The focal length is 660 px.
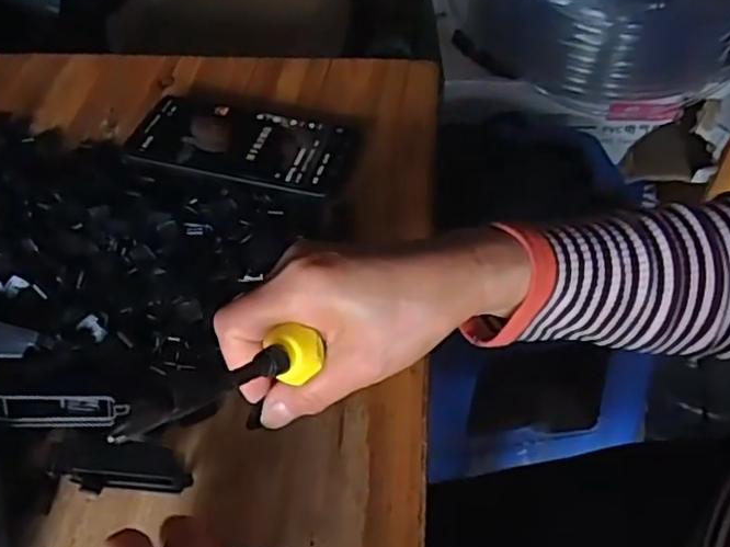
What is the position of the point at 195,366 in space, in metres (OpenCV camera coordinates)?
(-0.095, 0.052, 0.366)

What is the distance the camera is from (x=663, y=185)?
1.071 metres

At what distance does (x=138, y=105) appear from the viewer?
1.752ft

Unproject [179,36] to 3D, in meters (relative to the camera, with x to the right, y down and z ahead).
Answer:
(-0.330, -0.420, 1.136)

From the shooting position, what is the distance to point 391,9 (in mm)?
1126

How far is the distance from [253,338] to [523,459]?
0.777 meters

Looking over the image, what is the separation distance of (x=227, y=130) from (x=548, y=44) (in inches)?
22.13

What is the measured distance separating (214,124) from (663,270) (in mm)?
319

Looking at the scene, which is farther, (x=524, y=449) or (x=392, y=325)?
(x=524, y=449)

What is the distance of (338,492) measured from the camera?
0.327 m

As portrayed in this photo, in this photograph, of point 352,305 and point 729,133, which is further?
point 729,133

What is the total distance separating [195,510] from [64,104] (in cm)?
37.1

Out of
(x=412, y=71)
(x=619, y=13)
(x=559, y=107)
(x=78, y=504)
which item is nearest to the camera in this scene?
(x=78, y=504)

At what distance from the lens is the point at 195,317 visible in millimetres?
381

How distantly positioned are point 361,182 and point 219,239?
0.107 m

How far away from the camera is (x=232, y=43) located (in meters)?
1.155

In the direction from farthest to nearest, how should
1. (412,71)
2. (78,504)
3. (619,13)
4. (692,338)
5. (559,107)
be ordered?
1. (559,107)
2. (619,13)
3. (412,71)
4. (692,338)
5. (78,504)

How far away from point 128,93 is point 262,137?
5.98 inches

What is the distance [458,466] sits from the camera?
97.3cm

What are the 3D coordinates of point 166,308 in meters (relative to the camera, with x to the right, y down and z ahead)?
(-0.116, 0.020, 0.379)

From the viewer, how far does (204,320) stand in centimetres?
38.2

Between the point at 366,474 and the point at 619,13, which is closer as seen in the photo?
the point at 366,474

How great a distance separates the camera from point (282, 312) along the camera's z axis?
27.9cm
